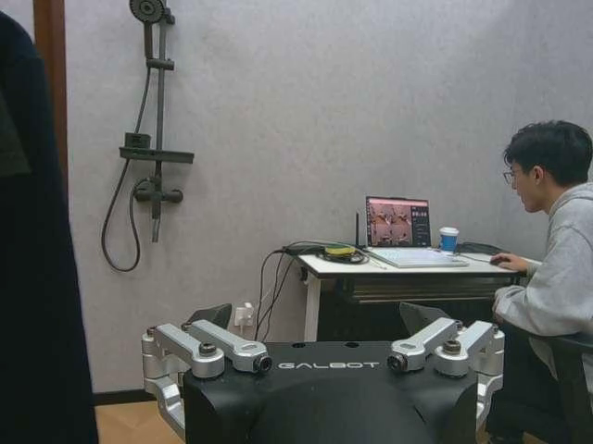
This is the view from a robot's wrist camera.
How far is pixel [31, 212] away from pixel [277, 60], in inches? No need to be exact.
~57 inches
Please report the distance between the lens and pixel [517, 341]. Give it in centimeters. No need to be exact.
~109 centimeters
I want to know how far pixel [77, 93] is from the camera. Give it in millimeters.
~1442 millimeters
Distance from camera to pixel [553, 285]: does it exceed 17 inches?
yes
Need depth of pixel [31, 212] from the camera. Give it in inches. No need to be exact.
~16 inches
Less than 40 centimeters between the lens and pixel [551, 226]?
no
